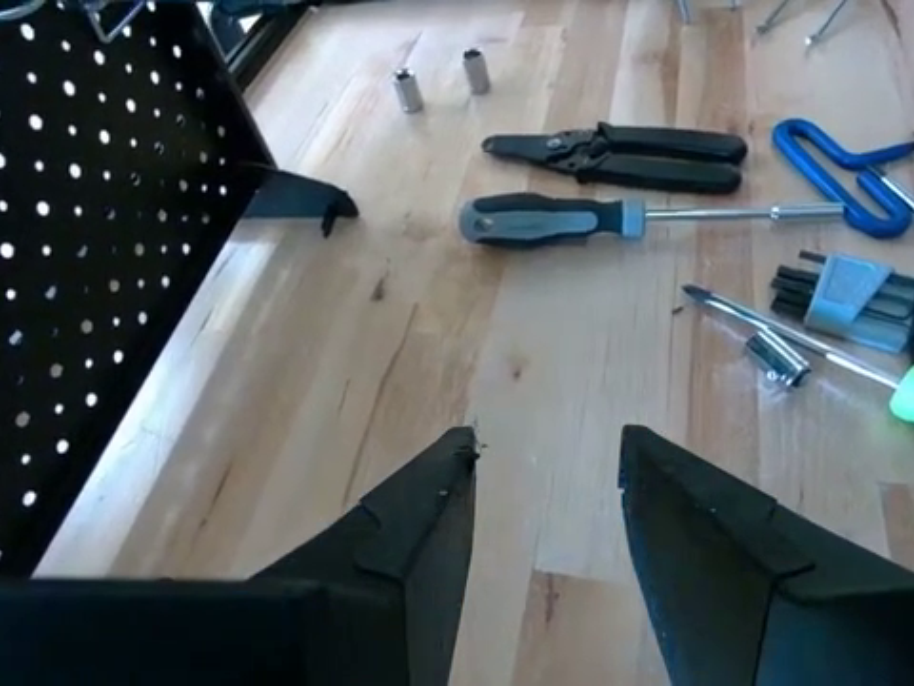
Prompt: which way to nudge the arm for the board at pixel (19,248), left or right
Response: left

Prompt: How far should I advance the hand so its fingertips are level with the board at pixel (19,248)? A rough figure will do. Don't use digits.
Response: one hundred fifty-eight millimetres

